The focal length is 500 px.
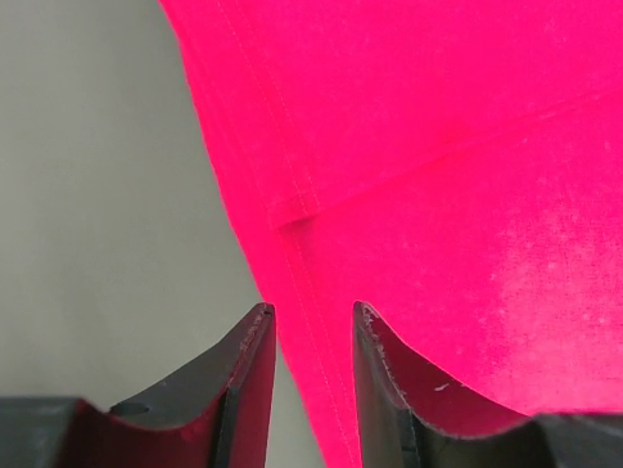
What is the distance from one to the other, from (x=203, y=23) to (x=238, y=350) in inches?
5.53

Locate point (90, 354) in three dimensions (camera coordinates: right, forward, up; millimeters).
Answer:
(-118, 264, -64)

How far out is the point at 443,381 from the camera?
0.289 ft

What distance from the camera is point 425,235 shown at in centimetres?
19.8

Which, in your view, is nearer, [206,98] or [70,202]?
[206,98]

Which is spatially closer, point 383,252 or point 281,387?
point 383,252

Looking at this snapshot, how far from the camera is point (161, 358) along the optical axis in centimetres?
25.1

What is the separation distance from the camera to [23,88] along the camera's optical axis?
24.0 centimetres

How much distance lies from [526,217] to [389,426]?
0.463 ft

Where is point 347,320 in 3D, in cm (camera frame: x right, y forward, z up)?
(1.5, 21.6, -3.7)

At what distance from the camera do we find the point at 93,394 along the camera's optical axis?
26.9cm

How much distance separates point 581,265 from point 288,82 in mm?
130

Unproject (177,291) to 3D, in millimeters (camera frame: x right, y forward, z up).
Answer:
(-64, 240, -28)

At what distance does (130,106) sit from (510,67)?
0.522 ft

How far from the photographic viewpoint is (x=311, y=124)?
0.197 m

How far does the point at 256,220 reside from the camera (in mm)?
214

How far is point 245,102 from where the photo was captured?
0.201 metres

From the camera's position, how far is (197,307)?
0.783 feet

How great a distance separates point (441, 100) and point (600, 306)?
97mm

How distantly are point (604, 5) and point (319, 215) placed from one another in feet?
0.400

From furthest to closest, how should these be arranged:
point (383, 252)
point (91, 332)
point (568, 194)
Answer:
point (91, 332) > point (383, 252) > point (568, 194)

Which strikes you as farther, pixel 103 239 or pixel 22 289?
pixel 22 289

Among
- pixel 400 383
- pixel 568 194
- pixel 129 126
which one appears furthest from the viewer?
pixel 129 126
